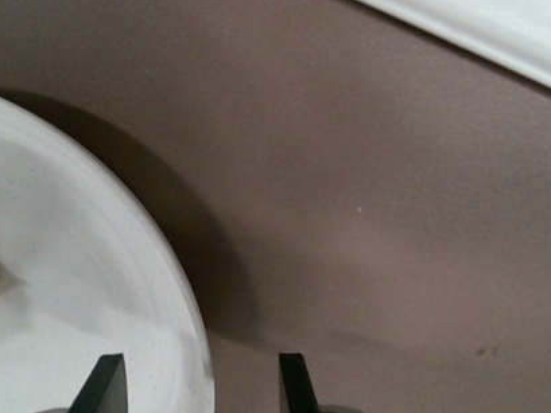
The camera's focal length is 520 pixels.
Relative to the camera, the surface at 179,20 sits at a depth of 15.7 cm.
The camera is separated from the surface at 460,30 by 14.4 cm.
The surface at 81,229 and the surface at 488,55 sit about 13.8 cm from each other.
The camera sees the surface at 84,30 at a depth of 16.2 cm.
In camera coordinates, the surface at 124,242 has a depth of 17.2 cm.
The camera is separated from the surface at 449,120 by 15.6 cm.
Of the surface at 81,229 and the surface at 488,55, the more distant from the viewpoint is the surface at 81,229.
